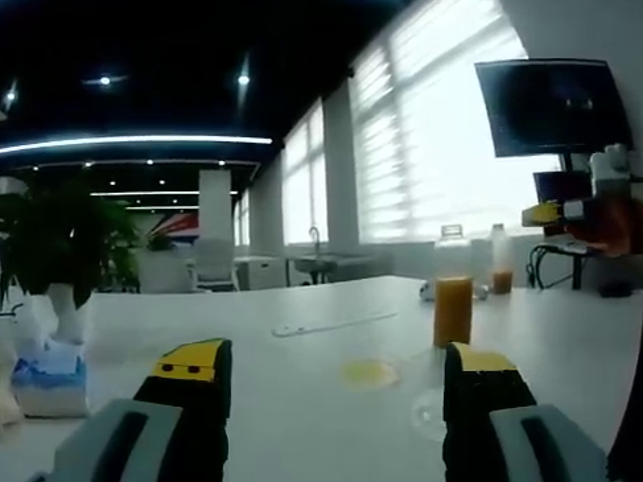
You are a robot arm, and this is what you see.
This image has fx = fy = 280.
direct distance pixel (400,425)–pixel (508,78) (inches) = 43.3
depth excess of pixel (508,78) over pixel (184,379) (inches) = 25.3
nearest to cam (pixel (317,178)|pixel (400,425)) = pixel (400,425)
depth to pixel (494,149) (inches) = 30.3
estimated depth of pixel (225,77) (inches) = 107.9
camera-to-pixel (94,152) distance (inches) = 129.5
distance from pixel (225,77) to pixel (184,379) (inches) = 137.0
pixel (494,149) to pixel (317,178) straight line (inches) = 104.4
